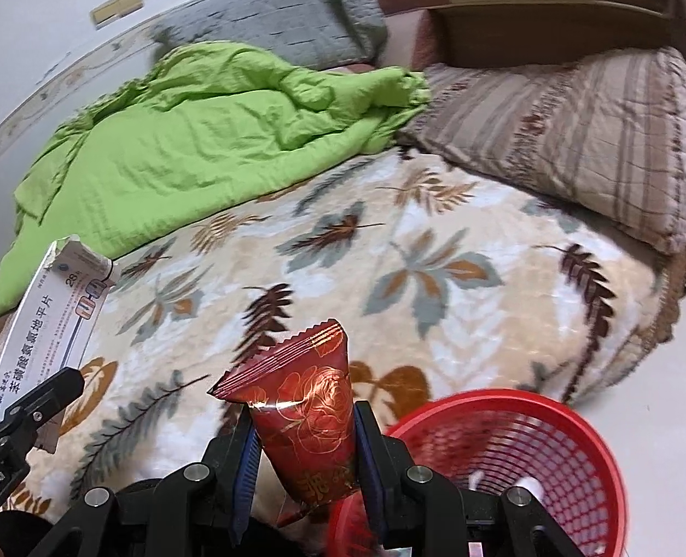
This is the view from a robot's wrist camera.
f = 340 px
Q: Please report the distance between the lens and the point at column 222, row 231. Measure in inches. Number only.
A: 22.7
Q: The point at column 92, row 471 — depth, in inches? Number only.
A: 9.0
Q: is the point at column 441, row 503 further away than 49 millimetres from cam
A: yes
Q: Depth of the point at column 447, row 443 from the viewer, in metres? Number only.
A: 0.229
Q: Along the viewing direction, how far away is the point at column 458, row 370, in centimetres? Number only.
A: 26.3
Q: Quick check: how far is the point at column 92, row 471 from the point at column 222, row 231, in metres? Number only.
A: 0.449
